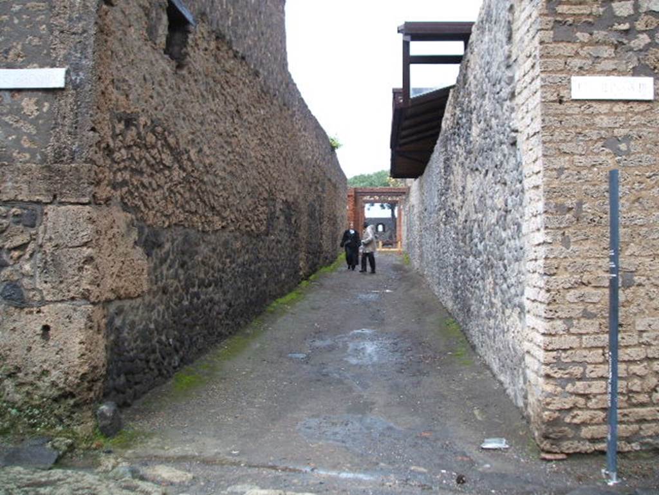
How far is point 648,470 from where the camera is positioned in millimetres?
3486

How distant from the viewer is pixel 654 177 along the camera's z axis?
3.77m

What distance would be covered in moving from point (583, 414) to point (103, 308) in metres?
3.41

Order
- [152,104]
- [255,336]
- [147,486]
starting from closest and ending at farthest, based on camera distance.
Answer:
[147,486]
[152,104]
[255,336]

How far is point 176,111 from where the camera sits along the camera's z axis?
5.31 metres

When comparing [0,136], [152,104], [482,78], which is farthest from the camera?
[482,78]

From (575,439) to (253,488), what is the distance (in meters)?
2.11

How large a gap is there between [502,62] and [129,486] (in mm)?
4240

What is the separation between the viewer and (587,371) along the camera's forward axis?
3678 millimetres

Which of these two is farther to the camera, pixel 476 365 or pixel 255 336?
pixel 255 336

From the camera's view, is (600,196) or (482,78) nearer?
(600,196)

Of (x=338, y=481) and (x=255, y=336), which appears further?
(x=255, y=336)

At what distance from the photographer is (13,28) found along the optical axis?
158 inches

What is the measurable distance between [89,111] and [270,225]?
5.17 meters

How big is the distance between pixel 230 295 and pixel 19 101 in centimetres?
354

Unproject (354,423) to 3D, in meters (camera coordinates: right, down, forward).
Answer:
(0.19, 1.38, 4.37)

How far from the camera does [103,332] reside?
4027mm

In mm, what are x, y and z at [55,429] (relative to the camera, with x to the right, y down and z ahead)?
(-1886, 1247, 3818)

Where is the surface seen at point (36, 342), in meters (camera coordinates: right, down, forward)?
(-2.04, 0.66, 3.87)

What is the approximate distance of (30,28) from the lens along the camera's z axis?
3994mm

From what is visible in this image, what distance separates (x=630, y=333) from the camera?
3.74 meters

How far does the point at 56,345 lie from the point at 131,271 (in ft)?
2.67

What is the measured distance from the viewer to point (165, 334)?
16.7 ft
